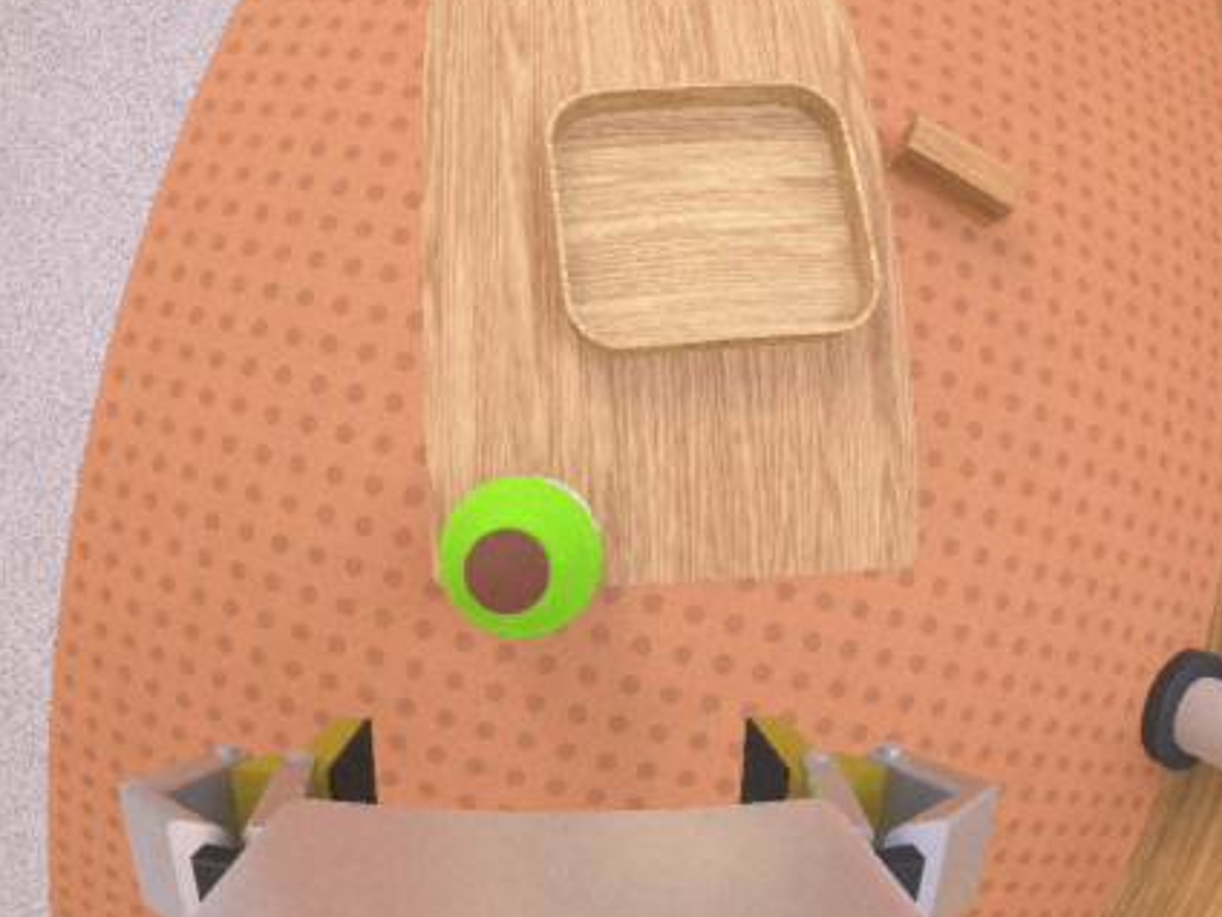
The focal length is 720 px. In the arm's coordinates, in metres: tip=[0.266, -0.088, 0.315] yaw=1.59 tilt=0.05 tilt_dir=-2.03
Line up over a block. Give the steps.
Block: pixel (955, 171)
Spot straight below the gripper: (576, 598)
Offset right in the image: about 0.226 m
Offset up in the image: about 0.245 m
Image right, in the arm's axes = (cos(yaw), sin(yaw)) = (cos(1.59), sin(1.59)) = (-0.019, 1.000)
Image up, in the arm's axes = (-sin(yaw), cos(yaw)) = (-1.000, -0.019)
Move = offset right * image right + offset up * image up = 0.226 * (-0.019, 1.000) + 0.245 * (-1.000, -0.019) = (-0.249, 0.221) m
Goal = tip + move = (0.266, -0.088) + (-0.249, 0.221) = (0.017, 0.133) m
Distance to move = sqrt((-0.249)^2 + 0.221^2) = 0.333 m
Lined up already (within 0.02 m)? 0.333 >= 0.02, so no
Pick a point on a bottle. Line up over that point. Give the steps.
Bottle: pixel (520, 557)
Spot straight below the gripper: (576, 598)
Offset right in the image: about -0.016 m
Offset up in the image: about 0.038 m
Image right, in the arm's axes = (cos(yaw), sin(yaw)) = (cos(1.59), sin(1.59)) = (-0.019, 1.000)
Image up, in the arm's axes = (-sin(yaw), cos(yaw)) = (-1.000, -0.019)
Move = offset right * image right + offset up * image up = -0.016 * (-0.019, 1.000) + 0.038 * (-1.000, -0.019) = (-0.038, -0.017) m
Goal = tip + move = (0.266, -0.088) + (-0.038, -0.017) = (0.228, -0.105) m
Distance to move = sqrt((-0.038)^2 + (-0.017)^2) = 0.042 m
Lined up already (within 0.02 m)? 0.042 >= 0.02, so no
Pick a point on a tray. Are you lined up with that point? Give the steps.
Tray: pixel (707, 217)
Spot straight below the gripper: (576, 598)
Offset right in the image: about 0.077 m
Offset up in the image: about 0.217 m
Image right, in the arm's axes = (cos(yaw), sin(yaw)) = (cos(1.59), sin(1.59)) = (-0.019, 1.000)
Image up, in the arm's axes = (-sin(yaw), cos(yaw)) = (-1.000, -0.019)
Move = offset right * image right + offset up * image up = 0.077 * (-0.019, 1.000) + 0.217 * (-1.000, -0.019) = (-0.218, 0.073) m
Goal = tip + move = (0.266, -0.088) + (-0.218, 0.073) = (0.048, -0.015) m
Distance to move = sqrt((-0.218)^2 + 0.073^2) = 0.230 m
Lined up (within 0.02 m)? 0.230 >= 0.02, so no
